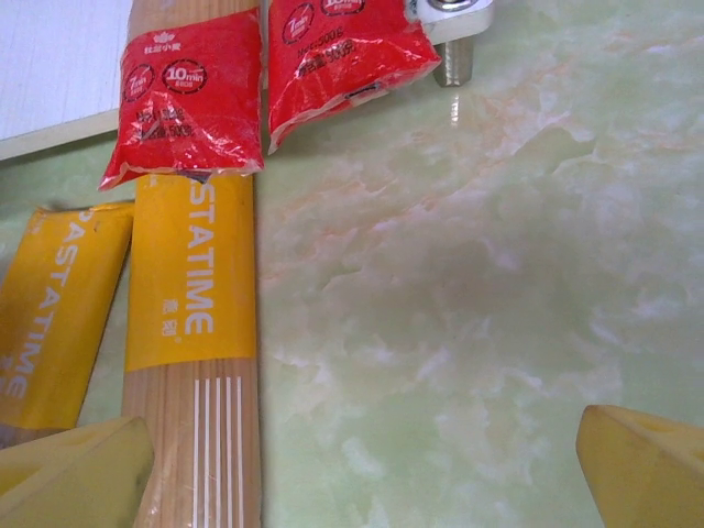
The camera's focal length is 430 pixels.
Which is nearer the right edge of the frame, the inner red pack at pixel [189, 103] or the yellow pack at pixel [62, 277]?
Answer: The inner red pack
Is the yellow pack at pixel [62, 277] less or more of a hazard to an arm working on the right side of the view than to one on the left?
Answer: Less
If the camera had to dodge the inner red pack at pixel [189, 103], which way should it dodge, right or left?
Answer: Right
